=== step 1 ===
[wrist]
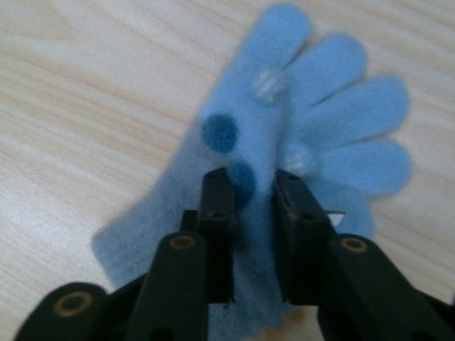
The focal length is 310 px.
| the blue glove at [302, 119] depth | 9.3 cm |
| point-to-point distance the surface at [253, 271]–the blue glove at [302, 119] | 4.7 cm |
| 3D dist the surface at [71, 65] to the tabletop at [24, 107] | 2.5 cm |
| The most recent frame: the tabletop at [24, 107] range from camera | 11.8 cm |
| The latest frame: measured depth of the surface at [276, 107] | 9.1 cm |
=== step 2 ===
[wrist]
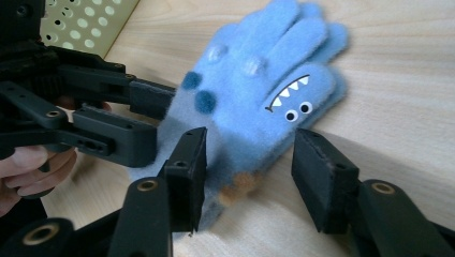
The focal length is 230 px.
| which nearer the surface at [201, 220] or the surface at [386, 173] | The surface at [386, 173] |
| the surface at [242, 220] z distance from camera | 11.7 cm |
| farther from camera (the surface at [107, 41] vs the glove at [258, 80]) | The surface at [107, 41] |
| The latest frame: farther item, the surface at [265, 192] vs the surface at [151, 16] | The surface at [151, 16] |
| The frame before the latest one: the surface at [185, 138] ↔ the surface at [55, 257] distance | 6.7 cm |
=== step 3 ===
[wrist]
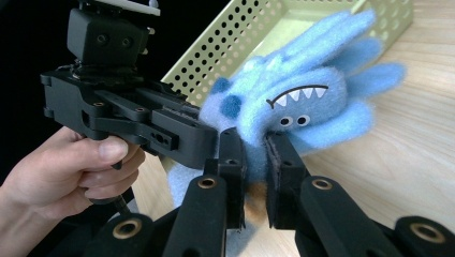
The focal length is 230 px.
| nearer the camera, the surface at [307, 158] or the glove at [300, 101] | The glove at [300, 101] |
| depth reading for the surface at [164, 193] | 34.6 cm |
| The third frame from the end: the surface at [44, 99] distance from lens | 11.8 cm |
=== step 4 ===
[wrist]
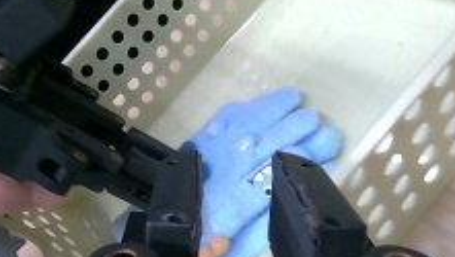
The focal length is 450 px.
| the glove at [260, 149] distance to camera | 24.0 cm |
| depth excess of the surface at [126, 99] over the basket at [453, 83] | 14.9 cm |
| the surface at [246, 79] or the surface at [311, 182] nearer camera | The surface at [311, 182] |
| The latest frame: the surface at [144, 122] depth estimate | 32.9 cm |
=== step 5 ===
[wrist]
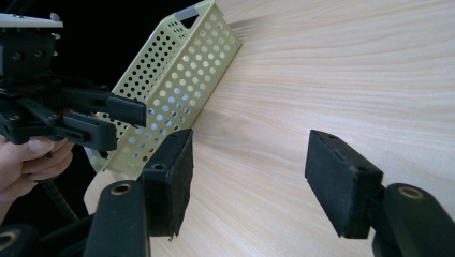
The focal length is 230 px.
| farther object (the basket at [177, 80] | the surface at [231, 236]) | The basket at [177, 80] |
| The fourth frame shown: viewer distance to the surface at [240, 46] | 33.3 cm |
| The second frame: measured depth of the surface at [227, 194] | 10.9 cm |
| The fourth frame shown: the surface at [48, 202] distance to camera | 18.4 cm |
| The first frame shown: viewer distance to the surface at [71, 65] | 11.8 cm |
